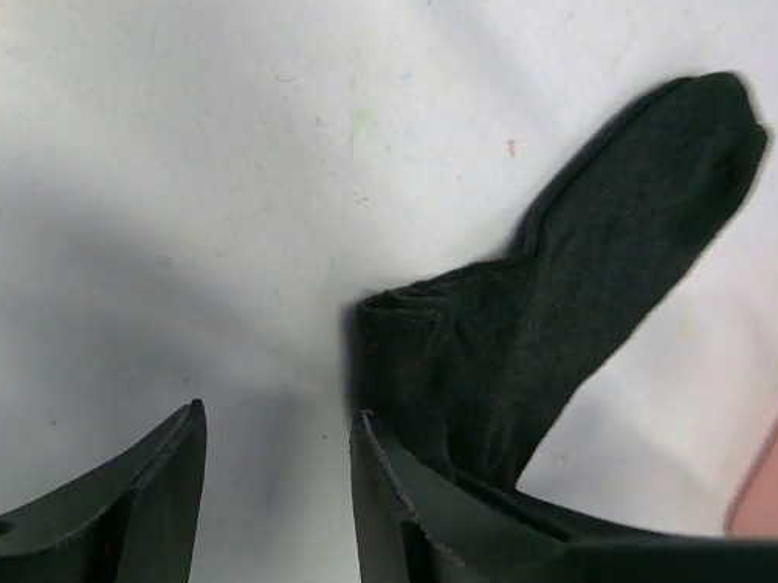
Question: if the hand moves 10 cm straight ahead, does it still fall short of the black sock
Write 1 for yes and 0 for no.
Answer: 0

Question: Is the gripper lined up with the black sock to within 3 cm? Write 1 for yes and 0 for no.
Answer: 0

